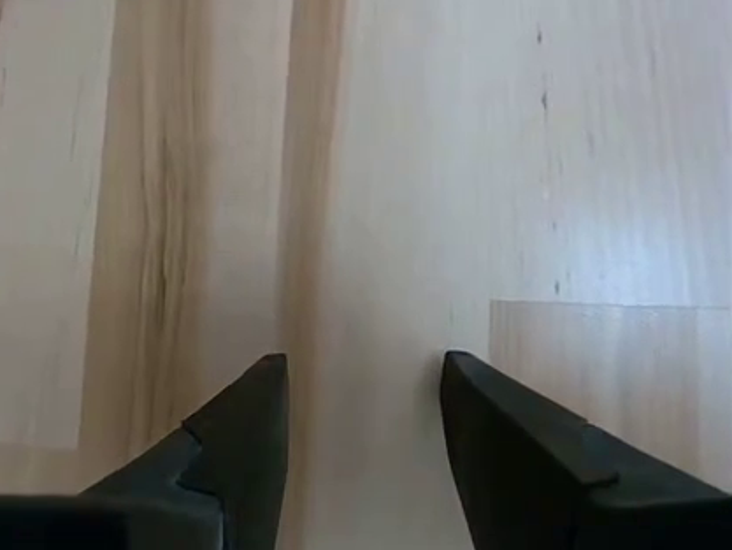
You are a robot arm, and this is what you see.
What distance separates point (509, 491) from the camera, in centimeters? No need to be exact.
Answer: Looks like 8 centimeters.
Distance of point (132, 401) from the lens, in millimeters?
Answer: Roughly 118 millimeters from the viewpoint.
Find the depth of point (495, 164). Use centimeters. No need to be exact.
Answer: 12 centimeters from the camera.
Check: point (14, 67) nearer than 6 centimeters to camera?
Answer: no
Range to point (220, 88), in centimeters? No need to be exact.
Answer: I'd estimate 12 centimeters.
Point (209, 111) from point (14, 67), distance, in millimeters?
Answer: approx 53 millimeters
